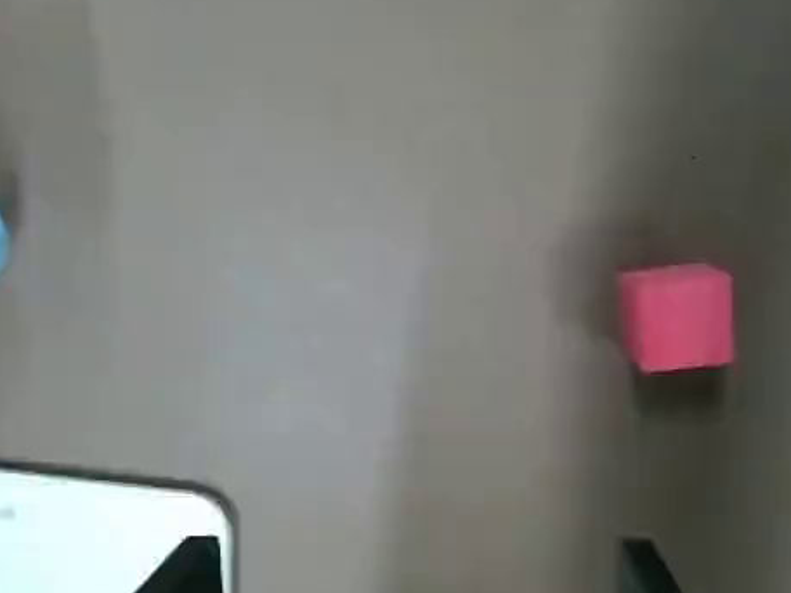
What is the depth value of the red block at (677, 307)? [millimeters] The camera is separated from the red block at (677, 307) by 435 mm.
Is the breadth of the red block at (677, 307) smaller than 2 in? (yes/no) No
